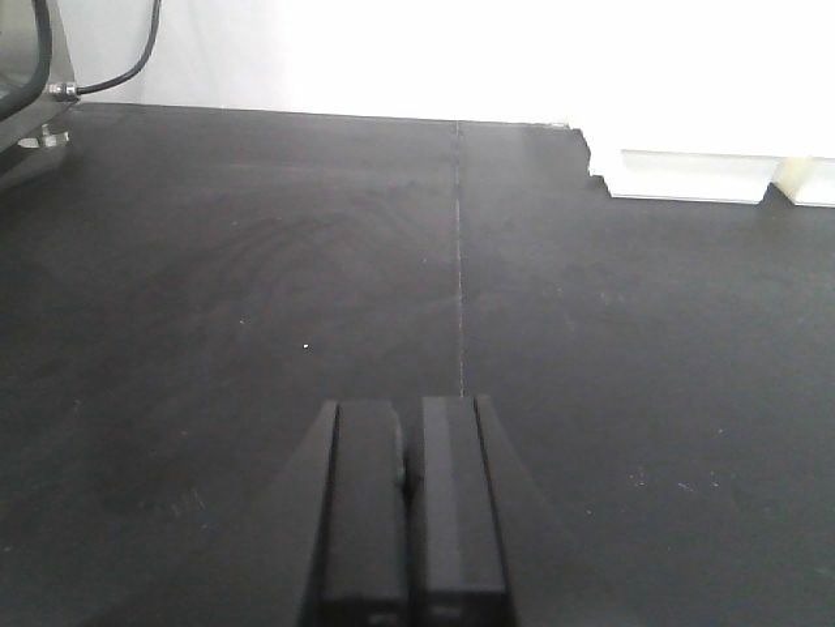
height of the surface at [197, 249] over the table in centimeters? Its height is 0.0 cm.
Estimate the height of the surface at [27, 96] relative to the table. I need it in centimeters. Its height is 6.2 cm.
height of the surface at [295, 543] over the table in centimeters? Its height is 17.2 cm.
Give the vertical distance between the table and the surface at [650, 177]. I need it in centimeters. Its height is 2.1 cm.
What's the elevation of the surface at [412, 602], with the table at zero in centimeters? Its height is 16.9 cm.
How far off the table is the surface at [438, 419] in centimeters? It's 16.5 cm up.
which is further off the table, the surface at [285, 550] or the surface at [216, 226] The surface at [285, 550] is higher.
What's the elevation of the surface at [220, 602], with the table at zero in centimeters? Its height is 17.7 cm.
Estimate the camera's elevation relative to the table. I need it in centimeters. It's 23.8 cm up.
